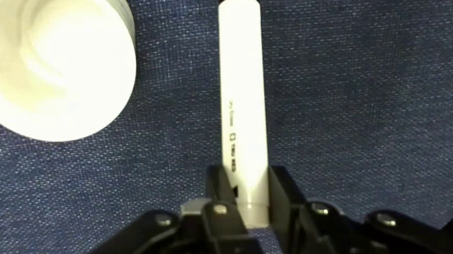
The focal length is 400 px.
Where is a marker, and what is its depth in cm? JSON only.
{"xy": [242, 78], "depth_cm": 17.6}
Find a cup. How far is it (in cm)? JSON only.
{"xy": [46, 52], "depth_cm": 29.4}
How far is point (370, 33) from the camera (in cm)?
32.6
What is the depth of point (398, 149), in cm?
38.2
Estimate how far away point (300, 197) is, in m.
0.139
